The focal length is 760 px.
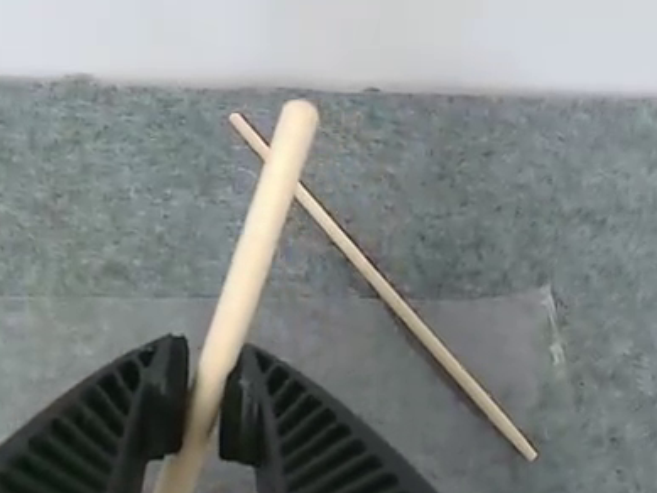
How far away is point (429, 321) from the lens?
331 mm

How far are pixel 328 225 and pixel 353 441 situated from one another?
0.666ft

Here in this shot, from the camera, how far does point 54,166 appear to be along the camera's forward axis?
328 millimetres

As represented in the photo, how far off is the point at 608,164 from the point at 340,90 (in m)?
0.13

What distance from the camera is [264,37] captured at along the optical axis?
0.35m

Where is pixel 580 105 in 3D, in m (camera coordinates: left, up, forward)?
(-0.121, 0.069, 0.389)

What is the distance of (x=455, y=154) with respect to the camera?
366mm

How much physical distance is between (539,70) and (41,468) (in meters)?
0.34

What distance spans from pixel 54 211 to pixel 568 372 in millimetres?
225

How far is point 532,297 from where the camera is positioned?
0.34m

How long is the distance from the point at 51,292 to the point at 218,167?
0.300 ft

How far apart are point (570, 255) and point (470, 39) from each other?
0.11 meters

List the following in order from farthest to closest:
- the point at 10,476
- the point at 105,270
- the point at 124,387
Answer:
1. the point at 105,270
2. the point at 124,387
3. the point at 10,476

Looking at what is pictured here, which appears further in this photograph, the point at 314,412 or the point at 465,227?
the point at 465,227

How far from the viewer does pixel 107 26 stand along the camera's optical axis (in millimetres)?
336

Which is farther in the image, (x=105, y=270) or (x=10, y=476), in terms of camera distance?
(x=105, y=270)

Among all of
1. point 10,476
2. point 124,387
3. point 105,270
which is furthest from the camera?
point 105,270

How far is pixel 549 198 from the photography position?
0.36m

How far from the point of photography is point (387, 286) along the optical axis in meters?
0.33

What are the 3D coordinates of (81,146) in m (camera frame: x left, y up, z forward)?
(0.110, 0.045, 0.334)

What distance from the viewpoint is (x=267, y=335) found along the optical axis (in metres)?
0.32

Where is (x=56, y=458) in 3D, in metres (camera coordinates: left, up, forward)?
(0.035, -0.028, 0.097)
